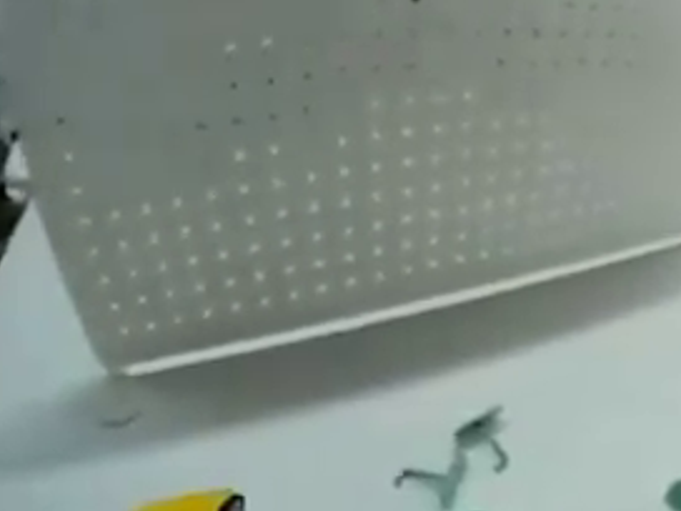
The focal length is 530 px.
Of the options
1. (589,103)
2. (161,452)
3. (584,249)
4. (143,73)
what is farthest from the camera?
(584,249)

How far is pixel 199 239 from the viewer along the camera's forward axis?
0.404 meters

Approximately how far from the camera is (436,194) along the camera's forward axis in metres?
0.432

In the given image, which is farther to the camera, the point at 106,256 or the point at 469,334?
the point at 469,334

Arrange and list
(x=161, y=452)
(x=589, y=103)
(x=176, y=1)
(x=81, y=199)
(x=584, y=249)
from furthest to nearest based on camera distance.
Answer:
(x=584, y=249)
(x=589, y=103)
(x=161, y=452)
(x=81, y=199)
(x=176, y=1)

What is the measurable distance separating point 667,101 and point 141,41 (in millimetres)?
466

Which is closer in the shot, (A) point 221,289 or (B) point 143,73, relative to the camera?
(B) point 143,73

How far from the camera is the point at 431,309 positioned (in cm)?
49.6

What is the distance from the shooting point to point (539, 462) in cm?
34.4

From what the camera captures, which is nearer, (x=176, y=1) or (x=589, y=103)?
(x=176, y=1)

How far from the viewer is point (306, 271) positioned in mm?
444

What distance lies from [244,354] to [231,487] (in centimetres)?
13.4

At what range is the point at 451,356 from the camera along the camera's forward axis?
1.455 feet

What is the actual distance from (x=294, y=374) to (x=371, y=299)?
0.098m

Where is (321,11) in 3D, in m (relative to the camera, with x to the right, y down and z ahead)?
(-0.022, -0.159, 0.331)

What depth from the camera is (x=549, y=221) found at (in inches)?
18.86

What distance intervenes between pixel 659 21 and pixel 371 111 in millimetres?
275

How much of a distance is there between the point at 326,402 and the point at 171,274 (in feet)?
0.519

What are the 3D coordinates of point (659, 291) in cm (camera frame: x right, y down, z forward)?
(32.8, 4.0, 48.0)

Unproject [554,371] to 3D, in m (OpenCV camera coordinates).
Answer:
(0.175, 0.100, 0.413)

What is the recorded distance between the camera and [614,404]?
1.224ft

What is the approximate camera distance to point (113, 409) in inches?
16.66

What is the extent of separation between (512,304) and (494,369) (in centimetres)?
9.1
